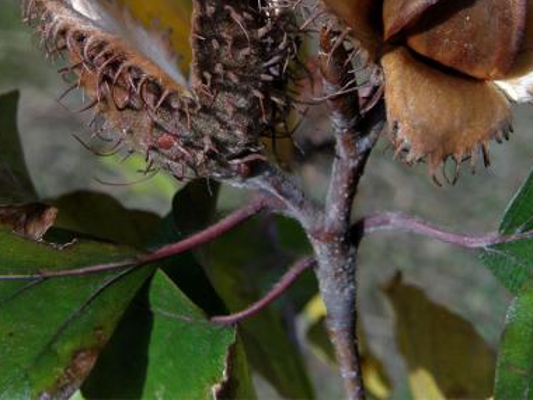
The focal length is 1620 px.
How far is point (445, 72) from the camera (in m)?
0.147
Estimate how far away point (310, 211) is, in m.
0.163
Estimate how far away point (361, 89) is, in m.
0.151
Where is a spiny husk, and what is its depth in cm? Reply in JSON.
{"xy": [154, 76], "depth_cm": 15.6}
